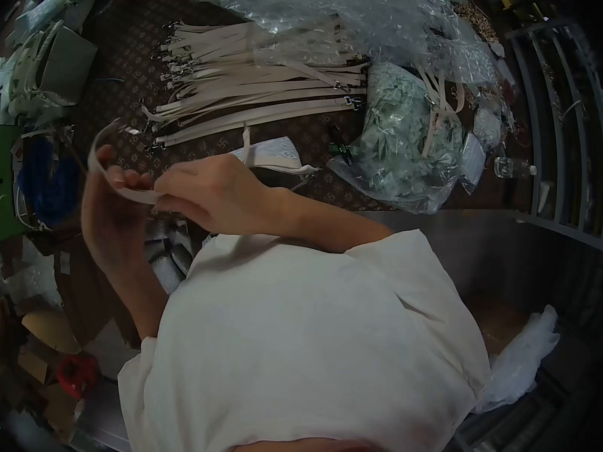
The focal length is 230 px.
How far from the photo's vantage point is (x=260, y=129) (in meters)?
0.473

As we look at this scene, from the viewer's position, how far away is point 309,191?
528 millimetres

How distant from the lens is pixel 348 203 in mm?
549

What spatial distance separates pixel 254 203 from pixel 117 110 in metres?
0.556

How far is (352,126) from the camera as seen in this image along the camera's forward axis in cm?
50.6

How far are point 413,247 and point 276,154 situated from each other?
267 mm

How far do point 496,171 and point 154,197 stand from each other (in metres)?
0.948

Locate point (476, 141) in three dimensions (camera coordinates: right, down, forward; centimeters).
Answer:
(55.8, -26.5, 54.1)

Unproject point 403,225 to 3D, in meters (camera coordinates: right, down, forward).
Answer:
(0.707, -0.007, 1.497)

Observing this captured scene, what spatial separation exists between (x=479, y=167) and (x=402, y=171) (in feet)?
1.082

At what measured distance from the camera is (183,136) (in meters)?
0.451

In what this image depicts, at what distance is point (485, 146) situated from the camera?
0.553m

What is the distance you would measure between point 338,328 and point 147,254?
4.222 feet

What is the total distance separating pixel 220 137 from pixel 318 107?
23.3 cm

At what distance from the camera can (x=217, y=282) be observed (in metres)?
0.201

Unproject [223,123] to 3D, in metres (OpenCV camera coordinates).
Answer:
(-0.173, -0.232, 0.465)

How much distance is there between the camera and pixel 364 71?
47.2 centimetres

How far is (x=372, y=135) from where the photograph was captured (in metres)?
0.458
